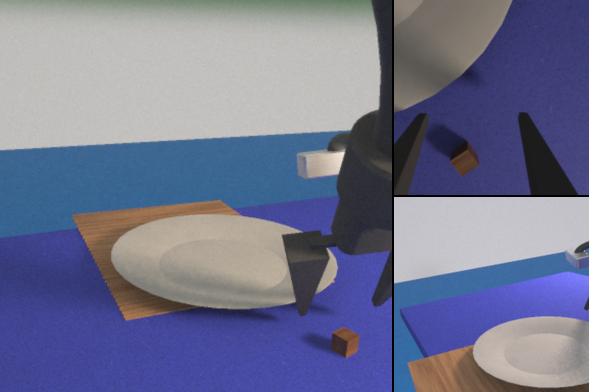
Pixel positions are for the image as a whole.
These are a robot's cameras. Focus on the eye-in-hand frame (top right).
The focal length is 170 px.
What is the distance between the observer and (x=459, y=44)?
0.392 feet

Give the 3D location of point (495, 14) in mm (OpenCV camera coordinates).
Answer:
(3, -59, 118)

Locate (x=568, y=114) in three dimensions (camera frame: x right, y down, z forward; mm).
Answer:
(74, 17, 162)

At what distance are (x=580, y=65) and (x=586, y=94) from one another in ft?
0.092

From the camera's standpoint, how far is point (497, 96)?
148 millimetres

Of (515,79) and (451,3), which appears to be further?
(515,79)

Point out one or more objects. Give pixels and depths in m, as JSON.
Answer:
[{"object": "cube", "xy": [464, 158], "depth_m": 0.134}]

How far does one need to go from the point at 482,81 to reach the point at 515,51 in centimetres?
3.9

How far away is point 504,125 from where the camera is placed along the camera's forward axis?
0.154m

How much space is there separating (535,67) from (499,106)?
47 mm

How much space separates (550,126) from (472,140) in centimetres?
7.5

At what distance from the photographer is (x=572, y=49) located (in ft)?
0.500

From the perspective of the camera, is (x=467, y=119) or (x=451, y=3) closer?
(x=451, y=3)

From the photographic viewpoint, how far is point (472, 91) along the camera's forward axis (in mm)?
144

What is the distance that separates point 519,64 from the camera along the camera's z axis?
147mm

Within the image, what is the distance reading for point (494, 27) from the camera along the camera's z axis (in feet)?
0.387

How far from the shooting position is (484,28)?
11.9 centimetres
